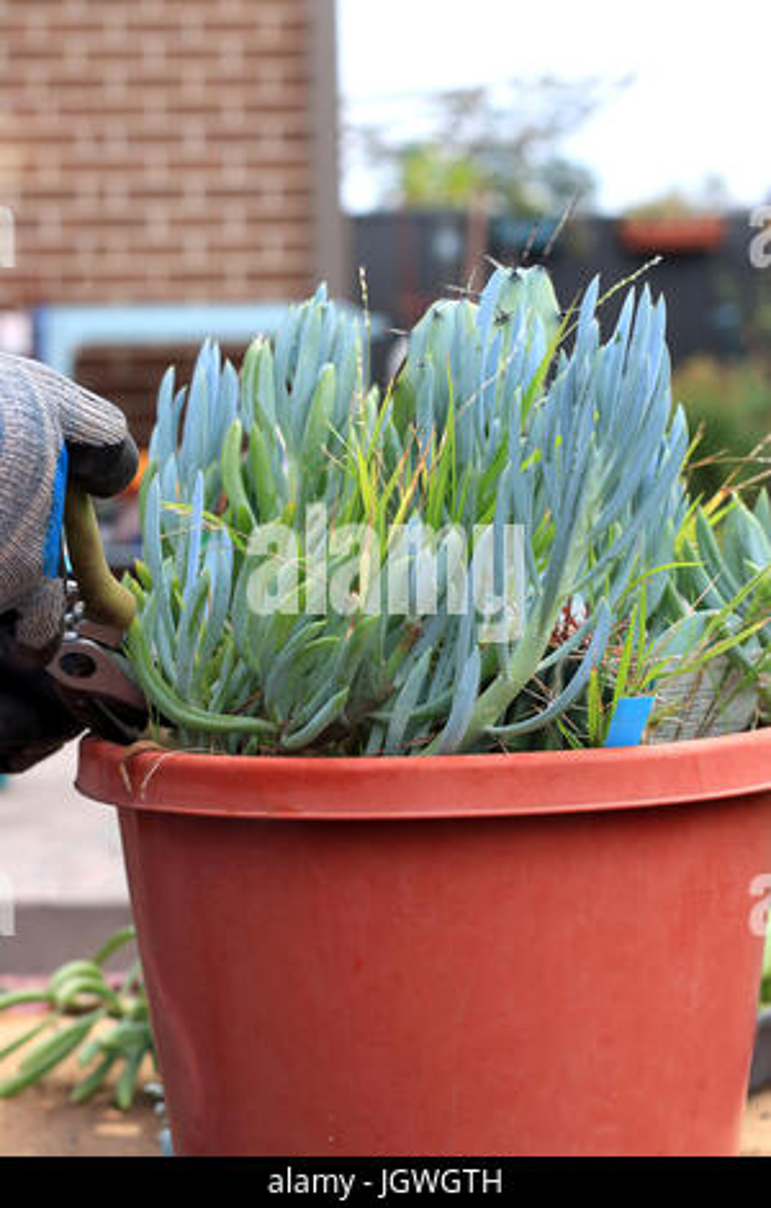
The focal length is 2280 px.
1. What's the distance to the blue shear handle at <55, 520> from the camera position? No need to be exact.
Approximately 91 cm
